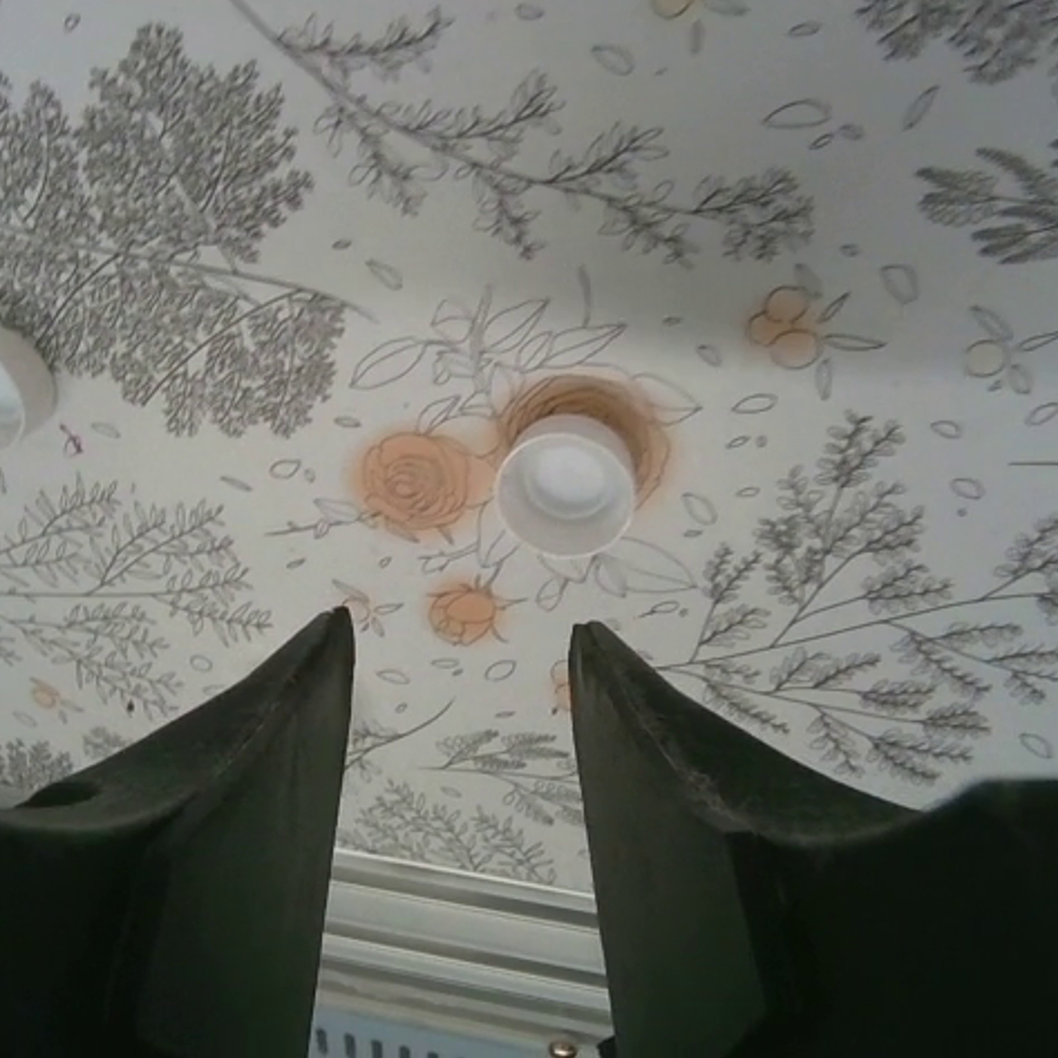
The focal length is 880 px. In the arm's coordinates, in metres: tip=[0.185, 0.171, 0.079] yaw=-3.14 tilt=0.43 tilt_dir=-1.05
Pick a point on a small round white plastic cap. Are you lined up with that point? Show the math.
Small round white plastic cap: pixel (567, 477)
Where the gripper would land: (523, 478)
Gap right in the image ≈ 0.010 m
Gap up in the image ≈ 0.001 m
Image right, in the arm's axes = (cos(yaw), sin(yaw)) = (cos(-3.14), sin(-3.14)) = (-1.000, -0.002)
Image up, in the arm's axes = (-sin(yaw), cos(yaw)) = (0.002, -1.000)
Move = gap right · image right + gap up · image up = 0.010 · (-1.000, -0.002) + 0.001 · (0.002, -1.000) = (-0.010, -0.001) m
New position = tip + move = (0.185, 0.171) + (-0.010, -0.001) = (0.175, 0.170) m
Length of the move = √((-0.010)² + (-0.001)²) = 0.010 m
Lined up (within 0.02 m)? 0.010 < 0.02, so yes
